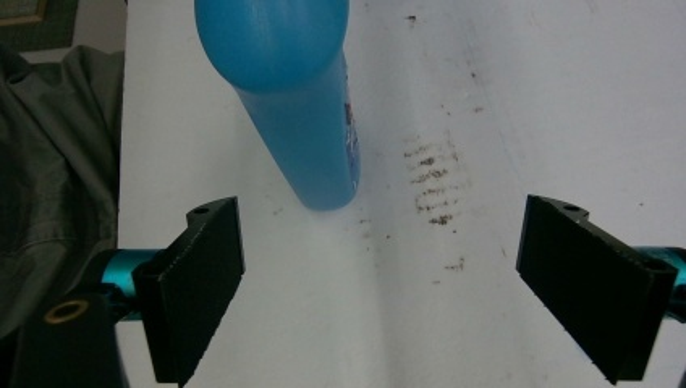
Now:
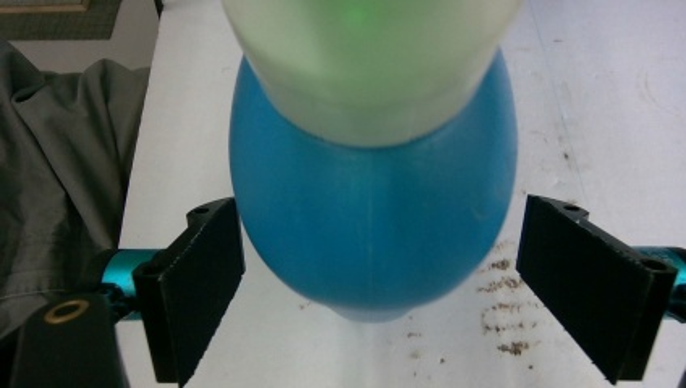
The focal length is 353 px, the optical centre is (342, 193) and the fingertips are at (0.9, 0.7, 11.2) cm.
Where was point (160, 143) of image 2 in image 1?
[143, 104]
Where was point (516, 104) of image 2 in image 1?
[432, 39]
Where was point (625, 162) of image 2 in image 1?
[518, 74]
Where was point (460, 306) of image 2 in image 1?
[398, 196]
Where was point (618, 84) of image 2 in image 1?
[511, 15]
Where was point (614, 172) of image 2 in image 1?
[510, 83]
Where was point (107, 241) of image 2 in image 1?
[107, 194]
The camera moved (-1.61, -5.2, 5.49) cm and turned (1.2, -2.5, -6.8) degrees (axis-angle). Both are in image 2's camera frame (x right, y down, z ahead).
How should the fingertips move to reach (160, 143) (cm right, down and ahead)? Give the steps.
In image 1: (143, 104)
Lens distortion: small
Without the rotation = (143, 104) rotated by (-1.2, 2.5, 6.8) degrees = (175, 92)
Shift in y = 92 - 143 = -51 px
Pixels from centre = 92 - 193 = -101 px
Depth = (focal length * move down - pixels from centre * move ahead) / shift = (353 * (-5.2) - (-101) * 5.49) / (-51) = (-1835.6 - (-554.49)) / (-51) = -1281.11 / (-51) = 25.1 cm
Right of the camera = (x - centre x) * depth / focal length = (160 - 342) * 25.1 / 353 = -12.9 cm
Down from the camera = (y - centre y) * depth / focal length = (143 - 193) * 25.1 / 353 = -3.6 cm
From the fingertips = (right, down, depth) - fingertips = (-12.9, -3.6, 25.1) - (0.9, 0.7, 11.2) = (-13.8, -4.3, 13.9) cm
Between the fingers? no
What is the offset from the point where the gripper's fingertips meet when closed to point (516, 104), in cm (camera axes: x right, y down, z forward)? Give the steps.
In image 1: (432, 39)
Lens distortion: small
Without the rotation = (432, 39) rotated by (-1.2, 2.5, 6.8) degrees = (465, 58)
Shift in x = 465 - 516 = -51 px
Pixels from centre = 465 - 342 = 123 px
Depth = (focal length * move right - pixels from centre * move ahead) / shift = (353 * (-1.61) - 123 * 5.49) / (-51) = (-568.33 - 675.27) / (-51) = -1243.6 / (-51) = 24.4 cm
Right of the camera = (x - centre x) * depth / focal length = (516 - 342) * 24.4 / 353 = 12.0 cm
Down from the camera = (y - centre y) * depth / focal length = (104 - 193) * 24.4 / 353 = -6.2 cm
From the fingertips = (right, down, depth) - fingertips = (12.0, -6.2, 24.4) - (0.9, 0.7, 11.2) = (11.1, -6.9, 13.2) cm
Between the fingers? no
